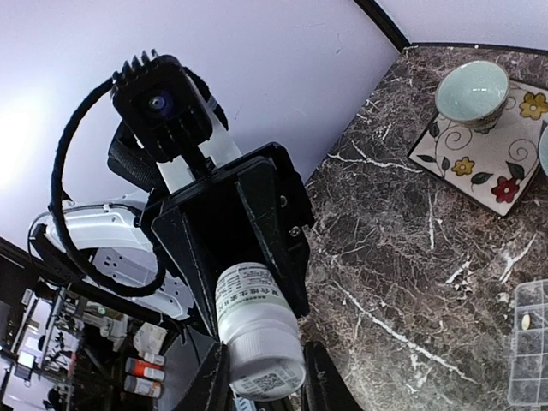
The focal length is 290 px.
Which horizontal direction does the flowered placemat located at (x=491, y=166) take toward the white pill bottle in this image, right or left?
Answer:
left
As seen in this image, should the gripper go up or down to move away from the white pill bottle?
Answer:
down
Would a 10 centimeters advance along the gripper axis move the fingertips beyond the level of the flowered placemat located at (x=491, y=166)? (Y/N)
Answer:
N
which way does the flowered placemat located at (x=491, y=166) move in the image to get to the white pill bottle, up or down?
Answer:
down
